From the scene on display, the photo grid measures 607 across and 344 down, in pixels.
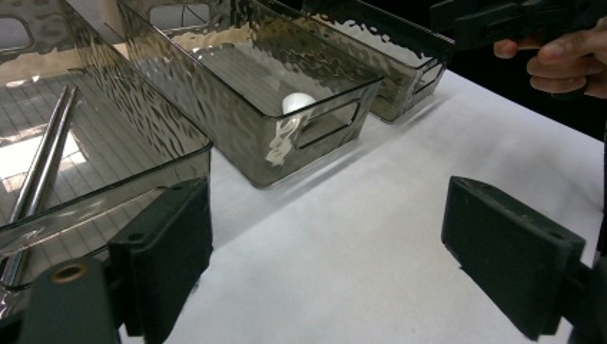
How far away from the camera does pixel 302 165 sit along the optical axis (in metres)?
0.299

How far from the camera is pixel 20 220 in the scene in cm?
13.3

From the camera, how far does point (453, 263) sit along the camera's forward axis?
10.11 inches

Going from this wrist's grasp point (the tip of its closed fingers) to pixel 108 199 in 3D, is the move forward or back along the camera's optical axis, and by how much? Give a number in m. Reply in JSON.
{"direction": "forward", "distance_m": 0.043}

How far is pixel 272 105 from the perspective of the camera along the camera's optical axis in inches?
14.49

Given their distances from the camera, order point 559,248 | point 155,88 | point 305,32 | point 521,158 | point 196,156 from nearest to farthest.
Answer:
point 559,248 < point 196,156 < point 155,88 < point 305,32 < point 521,158

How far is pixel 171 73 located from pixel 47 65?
0.139 metres

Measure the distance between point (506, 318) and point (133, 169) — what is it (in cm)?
31.4

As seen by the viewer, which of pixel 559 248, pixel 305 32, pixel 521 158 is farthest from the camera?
pixel 521 158

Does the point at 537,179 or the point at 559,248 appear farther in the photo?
the point at 537,179

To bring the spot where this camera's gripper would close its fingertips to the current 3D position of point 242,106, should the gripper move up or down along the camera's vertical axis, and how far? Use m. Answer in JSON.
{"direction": "up", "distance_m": 0.057}

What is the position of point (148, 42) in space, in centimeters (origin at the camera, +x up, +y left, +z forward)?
(13.1, 15.6, 31.0)

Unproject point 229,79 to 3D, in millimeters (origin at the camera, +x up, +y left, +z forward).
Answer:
(117, 93, 392)

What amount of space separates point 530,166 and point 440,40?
211 millimetres

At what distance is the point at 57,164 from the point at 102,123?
5.8cm

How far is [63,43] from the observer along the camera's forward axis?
318mm

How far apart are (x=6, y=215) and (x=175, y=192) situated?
20.8cm

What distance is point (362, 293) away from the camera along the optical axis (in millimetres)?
222

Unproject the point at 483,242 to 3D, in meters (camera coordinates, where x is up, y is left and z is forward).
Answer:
(-0.018, -0.047, 0.081)

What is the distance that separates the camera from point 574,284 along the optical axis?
62mm

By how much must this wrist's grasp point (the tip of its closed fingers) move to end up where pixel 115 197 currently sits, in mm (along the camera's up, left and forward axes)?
(-5, 106, 44)

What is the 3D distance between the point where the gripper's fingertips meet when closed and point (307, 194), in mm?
168

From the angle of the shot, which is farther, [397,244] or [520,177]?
[520,177]

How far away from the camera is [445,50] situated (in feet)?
1.346

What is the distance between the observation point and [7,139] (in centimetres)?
25.6

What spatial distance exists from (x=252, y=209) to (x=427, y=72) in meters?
0.278

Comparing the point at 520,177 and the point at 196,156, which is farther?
the point at 520,177
